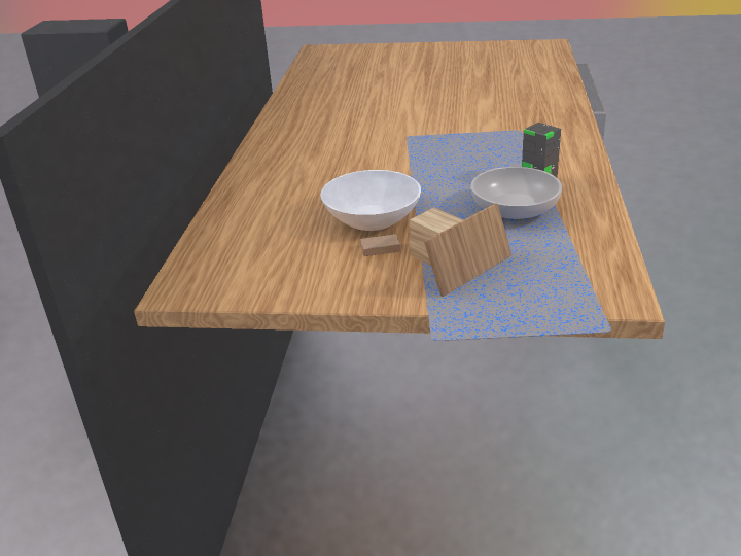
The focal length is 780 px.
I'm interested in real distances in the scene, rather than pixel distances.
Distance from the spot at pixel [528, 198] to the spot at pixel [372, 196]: 9.8 inches
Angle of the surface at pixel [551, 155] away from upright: 0 deg
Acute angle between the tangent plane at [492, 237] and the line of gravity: 22 deg
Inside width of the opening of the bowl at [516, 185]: 5.1 inches
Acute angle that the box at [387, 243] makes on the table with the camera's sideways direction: 10 deg
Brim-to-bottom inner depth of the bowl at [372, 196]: 1.7 inches
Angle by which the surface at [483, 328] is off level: 0 deg
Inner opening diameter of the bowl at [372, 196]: 5.8 inches
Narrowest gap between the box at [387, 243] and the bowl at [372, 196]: 0.8 inches
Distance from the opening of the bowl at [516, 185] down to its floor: 1.3 inches
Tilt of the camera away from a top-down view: 58 deg
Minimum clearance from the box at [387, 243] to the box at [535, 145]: 10.5 inches
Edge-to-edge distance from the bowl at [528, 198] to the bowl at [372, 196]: 3.0 inches
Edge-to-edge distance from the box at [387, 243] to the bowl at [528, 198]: 5.4 inches
